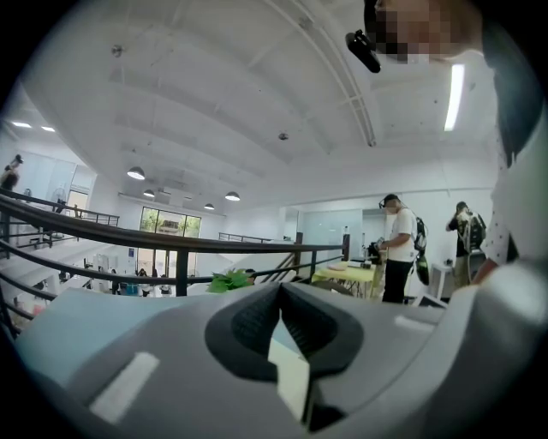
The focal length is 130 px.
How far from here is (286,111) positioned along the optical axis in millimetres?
2210

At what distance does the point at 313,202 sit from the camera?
371.9 cm

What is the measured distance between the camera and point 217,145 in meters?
3.55

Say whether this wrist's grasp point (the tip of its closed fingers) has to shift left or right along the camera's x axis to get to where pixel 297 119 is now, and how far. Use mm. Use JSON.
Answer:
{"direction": "right", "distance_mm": 429}

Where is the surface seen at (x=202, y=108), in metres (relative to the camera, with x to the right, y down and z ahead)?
(-1.709, -2.552, 2.163)

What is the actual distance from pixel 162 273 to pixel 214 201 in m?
4.92

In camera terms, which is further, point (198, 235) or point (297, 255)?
point (198, 235)

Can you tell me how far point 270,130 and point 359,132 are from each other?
223.1cm

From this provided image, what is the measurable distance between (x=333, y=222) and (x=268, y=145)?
3.68 m

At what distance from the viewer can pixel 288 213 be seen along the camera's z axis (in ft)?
18.84

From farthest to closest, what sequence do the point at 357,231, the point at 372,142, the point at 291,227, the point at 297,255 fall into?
the point at 291,227, the point at 357,231, the point at 297,255, the point at 372,142

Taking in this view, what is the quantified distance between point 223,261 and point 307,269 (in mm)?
4153

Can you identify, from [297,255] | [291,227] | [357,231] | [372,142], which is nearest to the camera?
[372,142]

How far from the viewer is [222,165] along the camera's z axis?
175.13 inches

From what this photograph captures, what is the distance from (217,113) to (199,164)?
254.4cm

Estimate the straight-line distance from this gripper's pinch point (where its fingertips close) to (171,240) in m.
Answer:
0.64

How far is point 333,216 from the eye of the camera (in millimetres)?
4950

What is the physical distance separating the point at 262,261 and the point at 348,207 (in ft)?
12.47

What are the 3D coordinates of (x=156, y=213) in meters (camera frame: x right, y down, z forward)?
(-5.565, -0.291, 4.676)

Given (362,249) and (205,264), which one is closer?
(362,249)

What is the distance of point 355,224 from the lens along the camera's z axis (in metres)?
4.41

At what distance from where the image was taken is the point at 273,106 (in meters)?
2.24

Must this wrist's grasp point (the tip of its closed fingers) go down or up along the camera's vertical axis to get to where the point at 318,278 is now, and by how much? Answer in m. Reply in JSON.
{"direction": "down", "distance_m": 0.628}

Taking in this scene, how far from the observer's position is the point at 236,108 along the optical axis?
90.16 inches

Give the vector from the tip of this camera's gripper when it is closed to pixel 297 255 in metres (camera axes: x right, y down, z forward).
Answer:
(0.578, 0.992, 3.582)

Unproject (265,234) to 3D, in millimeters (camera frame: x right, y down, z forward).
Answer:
(-481, 550, 4945)

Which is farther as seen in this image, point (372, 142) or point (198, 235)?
point (198, 235)
